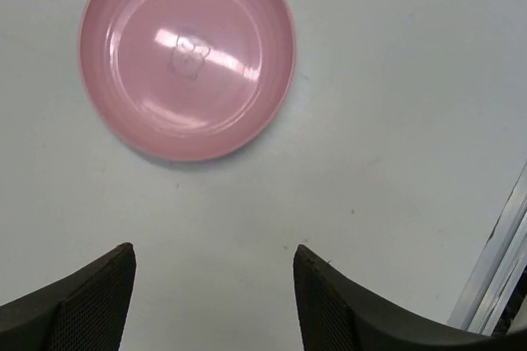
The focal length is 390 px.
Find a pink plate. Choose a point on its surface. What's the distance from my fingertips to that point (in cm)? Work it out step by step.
Where the fingertips would meet: pixel (213, 252), depth ≈ 14.9 cm
Pink plate: pixel (188, 43), depth ≈ 38.3 cm
Forward = object depth - fingertip depth = 38.3 - 14.9 = 23.4 cm
Right of the fingertips ≈ -3.5 cm
Down from the fingertips ≈ -17.9 cm
Total distance = √(forward² + right² + down²) = √(23.4² + (-3.5)² + (-17.9)²) = 29.7 cm
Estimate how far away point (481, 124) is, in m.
0.39
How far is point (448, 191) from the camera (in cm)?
39.8
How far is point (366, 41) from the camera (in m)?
0.39
